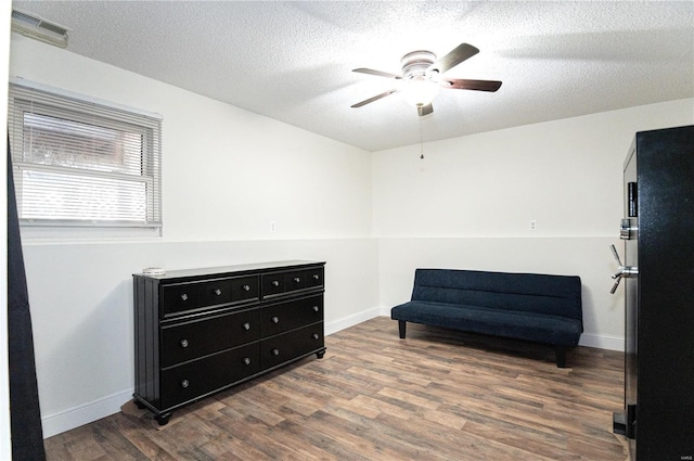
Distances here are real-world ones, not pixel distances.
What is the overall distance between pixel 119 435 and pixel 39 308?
3.02 feet

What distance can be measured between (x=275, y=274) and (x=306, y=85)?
1608mm

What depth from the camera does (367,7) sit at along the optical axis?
1.89 metres

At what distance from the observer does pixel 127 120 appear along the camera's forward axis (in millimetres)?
2600

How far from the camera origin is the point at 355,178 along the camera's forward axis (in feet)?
16.5

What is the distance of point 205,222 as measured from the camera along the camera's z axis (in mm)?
3109

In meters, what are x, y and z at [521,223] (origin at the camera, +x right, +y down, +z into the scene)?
(2.05, -0.08, 4.17)

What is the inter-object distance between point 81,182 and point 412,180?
3768 mm

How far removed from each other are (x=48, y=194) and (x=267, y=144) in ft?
6.35

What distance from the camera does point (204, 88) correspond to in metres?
2.94

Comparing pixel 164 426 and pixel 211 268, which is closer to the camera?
pixel 164 426

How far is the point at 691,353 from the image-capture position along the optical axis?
1.28 meters

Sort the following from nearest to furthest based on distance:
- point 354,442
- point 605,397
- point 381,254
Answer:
point 354,442
point 605,397
point 381,254

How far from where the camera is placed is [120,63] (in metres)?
2.49

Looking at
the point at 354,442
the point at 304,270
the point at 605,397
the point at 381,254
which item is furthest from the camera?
the point at 381,254

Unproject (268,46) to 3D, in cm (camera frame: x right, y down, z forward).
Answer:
(-51, -119, 229)

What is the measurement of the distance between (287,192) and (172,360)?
2.12 m

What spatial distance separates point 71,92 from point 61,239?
0.96 m

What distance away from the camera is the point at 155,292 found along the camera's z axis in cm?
230

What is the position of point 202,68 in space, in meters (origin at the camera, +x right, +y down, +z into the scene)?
(-1.06, -1.18, 2.59)

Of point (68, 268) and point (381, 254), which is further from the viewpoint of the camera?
point (381, 254)

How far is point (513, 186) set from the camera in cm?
421

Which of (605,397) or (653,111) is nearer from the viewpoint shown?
(605,397)
